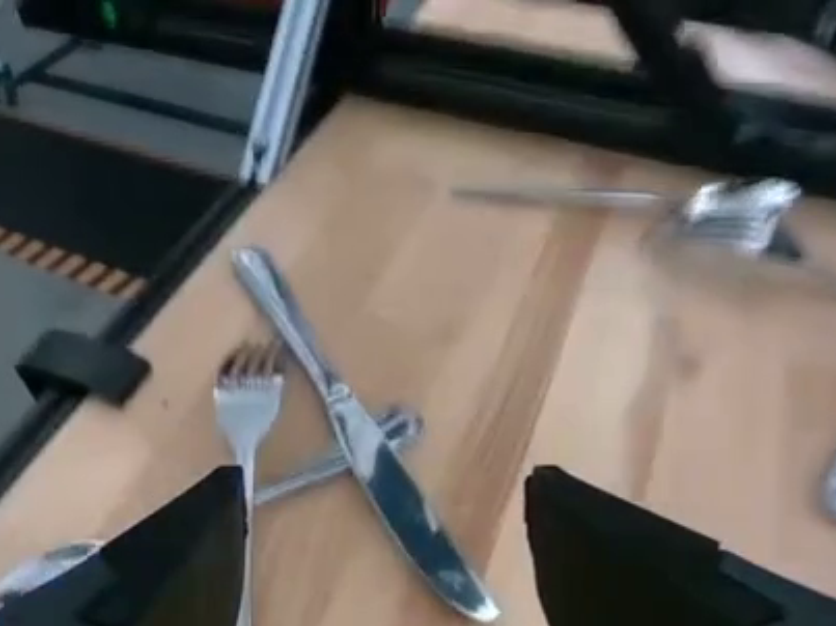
Would sliding the knife located at (380, 488) leftward in the image start closing the horizontal gap to the fork located at (243, 448)?
Answer:
yes
Which way should the fork located at (243, 448) be pushed to move it toward the middle of the photo, left or right?
Answer:
right
